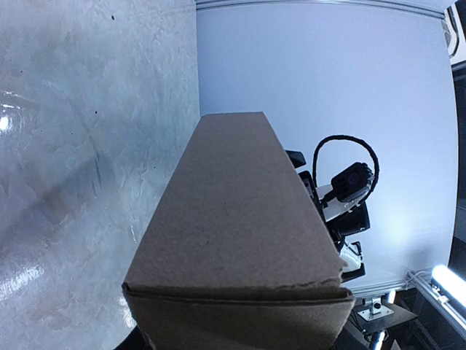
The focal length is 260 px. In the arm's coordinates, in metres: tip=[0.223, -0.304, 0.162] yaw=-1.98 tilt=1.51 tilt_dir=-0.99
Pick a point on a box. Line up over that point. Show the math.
Box: pixel (237, 265)
Going straight down, the gripper lands at: (0, 272)
Gap right in the picture ≈ -0.046 m (measured in the arm's xy plane; from this camera angle, the point appears right of the landing spot)
Gap up in the picture ≈ 0.007 m
Picture right, in the arm's axes = (cos(yaw), sin(yaw)) = (cos(-1.98), sin(-1.98)) = (-0.398, -0.917)
Picture up, in the arm's axes = (-sin(yaw), cos(yaw)) = (0.917, -0.398)
Move = gap right × picture right + gap up × picture up = -0.046 × (-0.398, -0.917) + 0.007 × (0.917, -0.398) = (0.025, 0.039) m
New position = tip + move = (0.223, -0.304) + (0.025, 0.039) = (0.248, -0.265) m
Length of the move = √(0.025² + 0.039²) = 0.046 m
Lined up already (within 0.02 m)? 0.046 ≥ 0.02, so no
